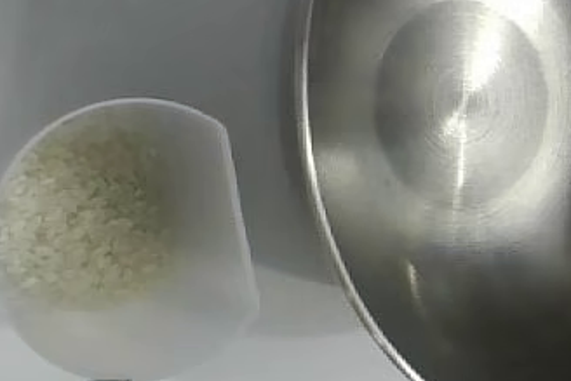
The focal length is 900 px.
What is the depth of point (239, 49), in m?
0.320
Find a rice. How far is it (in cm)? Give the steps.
Location: (80, 232)
Opposite edges: (83, 124), (83, 308)
Size in pixels = 308 - 124 = 184 px
True size: about 6.2 cm
Distance from the camera = focal length * true size / size in pixels = 900 * 6.2 / 184 = 30.3 cm
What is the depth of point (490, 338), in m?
0.320
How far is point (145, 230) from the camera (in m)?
0.309
